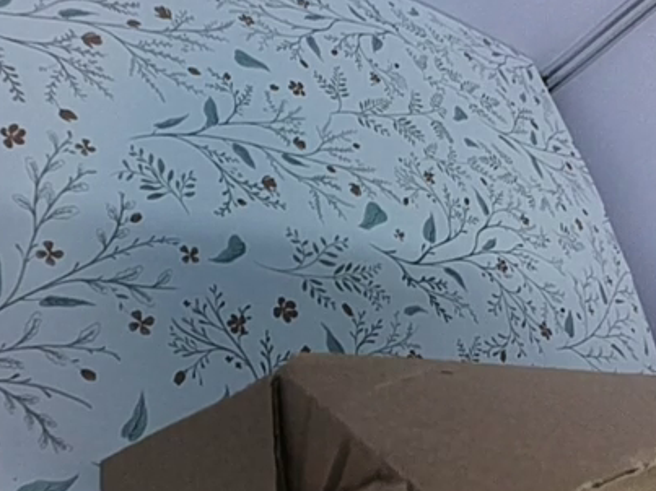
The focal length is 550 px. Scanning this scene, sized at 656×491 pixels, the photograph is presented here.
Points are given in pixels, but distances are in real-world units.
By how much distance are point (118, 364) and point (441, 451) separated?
0.226 metres

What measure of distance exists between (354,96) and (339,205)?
0.425 ft

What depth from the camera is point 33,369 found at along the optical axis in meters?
0.240

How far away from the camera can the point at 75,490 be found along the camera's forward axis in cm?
22.5

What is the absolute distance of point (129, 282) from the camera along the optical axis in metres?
0.291

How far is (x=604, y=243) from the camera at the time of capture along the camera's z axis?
0.661 m

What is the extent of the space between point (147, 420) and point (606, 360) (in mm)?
480

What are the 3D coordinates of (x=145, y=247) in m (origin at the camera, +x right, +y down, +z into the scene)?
(-0.104, 0.001, 0.307)

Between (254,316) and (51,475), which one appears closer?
(51,475)

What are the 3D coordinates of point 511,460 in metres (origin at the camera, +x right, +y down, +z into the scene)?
(0.029, 0.034, 0.080)

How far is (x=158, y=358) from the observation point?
0.281 metres

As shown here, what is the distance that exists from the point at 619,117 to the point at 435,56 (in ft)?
1.151

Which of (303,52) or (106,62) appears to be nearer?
(106,62)

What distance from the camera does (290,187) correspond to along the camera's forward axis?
1.286 feet

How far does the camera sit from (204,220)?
338 mm

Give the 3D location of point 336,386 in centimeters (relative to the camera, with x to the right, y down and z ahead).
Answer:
(0.2, 2.6, 10.1)

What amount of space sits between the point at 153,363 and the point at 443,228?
0.923 feet

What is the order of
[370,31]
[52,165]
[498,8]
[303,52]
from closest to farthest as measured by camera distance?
[52,165], [303,52], [370,31], [498,8]

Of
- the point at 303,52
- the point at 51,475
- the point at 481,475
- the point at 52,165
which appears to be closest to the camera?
the point at 481,475

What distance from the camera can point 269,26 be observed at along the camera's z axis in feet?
1.536

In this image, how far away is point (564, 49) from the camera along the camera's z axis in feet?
2.647

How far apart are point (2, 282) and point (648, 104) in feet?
2.723

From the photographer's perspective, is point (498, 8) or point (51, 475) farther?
point (498, 8)
